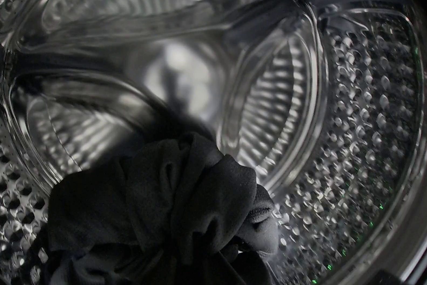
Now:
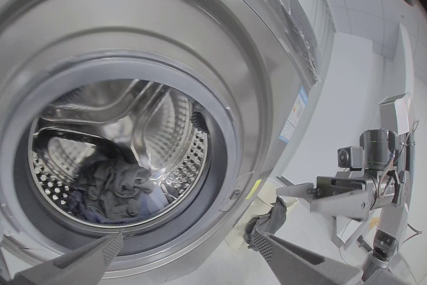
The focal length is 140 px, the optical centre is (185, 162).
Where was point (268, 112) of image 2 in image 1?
out of view
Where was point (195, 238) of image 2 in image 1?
out of view
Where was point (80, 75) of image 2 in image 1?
moved
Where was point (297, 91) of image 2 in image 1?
out of view
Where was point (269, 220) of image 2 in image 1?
out of view
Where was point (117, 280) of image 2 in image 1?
out of view
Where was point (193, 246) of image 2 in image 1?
out of view
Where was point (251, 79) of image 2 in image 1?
out of view
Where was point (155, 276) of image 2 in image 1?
out of view
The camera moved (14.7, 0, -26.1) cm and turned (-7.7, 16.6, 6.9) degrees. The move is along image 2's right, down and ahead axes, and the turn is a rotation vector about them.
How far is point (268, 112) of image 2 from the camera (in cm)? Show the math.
Match in image 1: out of view, so can't triangulate
Depth ~ 18.7 cm
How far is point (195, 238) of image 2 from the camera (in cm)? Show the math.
Match in image 1: out of view, so can't triangulate
Depth ~ 30.3 cm
